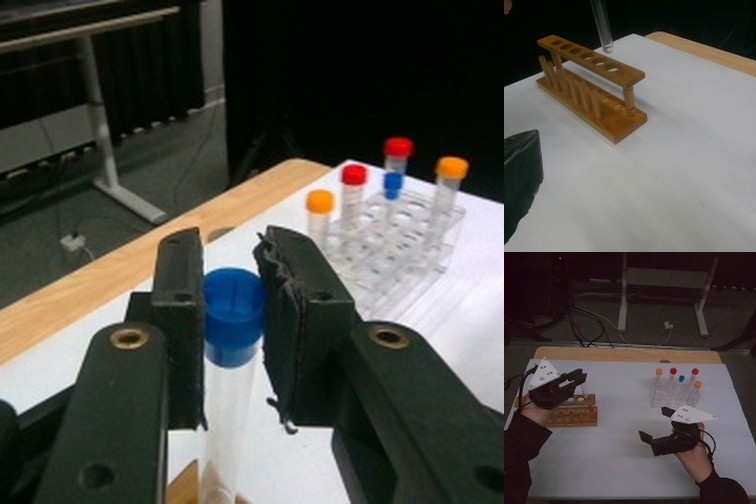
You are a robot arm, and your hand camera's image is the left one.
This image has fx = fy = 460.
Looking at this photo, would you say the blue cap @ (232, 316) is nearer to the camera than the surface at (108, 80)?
yes

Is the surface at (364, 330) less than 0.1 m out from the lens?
yes

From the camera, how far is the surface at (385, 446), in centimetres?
6.0 cm

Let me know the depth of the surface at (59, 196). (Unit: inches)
75.4 in

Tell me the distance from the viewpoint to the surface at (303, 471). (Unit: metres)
0.307 m

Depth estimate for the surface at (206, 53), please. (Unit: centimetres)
266.4 cm

